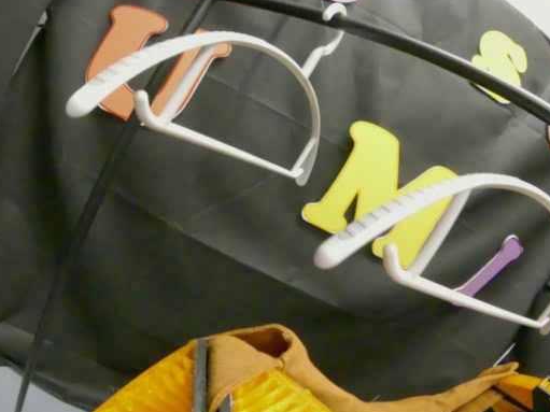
thin black rail visible: Yes.
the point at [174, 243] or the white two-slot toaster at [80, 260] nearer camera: White two-slot toaster not visible.
